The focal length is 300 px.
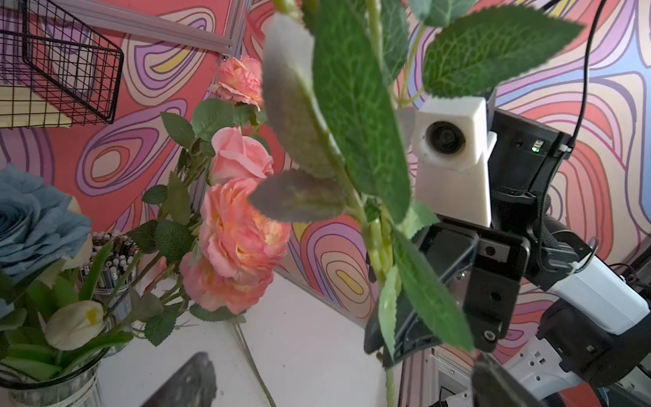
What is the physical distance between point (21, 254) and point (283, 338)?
540 millimetres

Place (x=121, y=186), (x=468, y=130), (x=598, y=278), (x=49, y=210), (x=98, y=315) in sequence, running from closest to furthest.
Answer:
1. (x=468, y=130)
2. (x=49, y=210)
3. (x=98, y=315)
4. (x=598, y=278)
5. (x=121, y=186)

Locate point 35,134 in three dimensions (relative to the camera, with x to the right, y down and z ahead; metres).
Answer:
(-0.462, -0.104, 0.492)

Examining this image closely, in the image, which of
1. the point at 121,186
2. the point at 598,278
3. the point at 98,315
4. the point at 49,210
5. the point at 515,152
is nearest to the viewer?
the point at 49,210

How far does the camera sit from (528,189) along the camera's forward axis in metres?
0.234

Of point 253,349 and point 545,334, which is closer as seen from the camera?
point 545,334

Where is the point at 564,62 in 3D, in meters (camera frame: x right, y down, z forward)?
(0.446, -0.247, 0.531)

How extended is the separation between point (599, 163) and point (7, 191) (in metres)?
0.829

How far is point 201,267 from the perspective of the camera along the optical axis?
0.233 meters

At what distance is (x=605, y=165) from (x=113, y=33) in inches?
36.58

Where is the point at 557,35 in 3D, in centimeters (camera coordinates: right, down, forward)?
(6.6, -4.5, 8.0)

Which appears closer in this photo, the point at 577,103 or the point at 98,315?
the point at 98,315

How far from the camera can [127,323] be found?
0.907ft

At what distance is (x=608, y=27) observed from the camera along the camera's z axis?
0.497 meters

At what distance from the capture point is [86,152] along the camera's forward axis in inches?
22.72

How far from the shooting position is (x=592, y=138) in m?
0.552

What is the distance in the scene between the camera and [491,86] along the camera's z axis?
95 mm

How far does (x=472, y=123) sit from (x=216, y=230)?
6.74 inches

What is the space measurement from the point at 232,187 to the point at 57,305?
0.720ft

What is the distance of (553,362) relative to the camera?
378 mm

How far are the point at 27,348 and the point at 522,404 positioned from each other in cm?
35.8

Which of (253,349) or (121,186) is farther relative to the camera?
(121,186)

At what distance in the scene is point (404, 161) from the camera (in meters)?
0.072
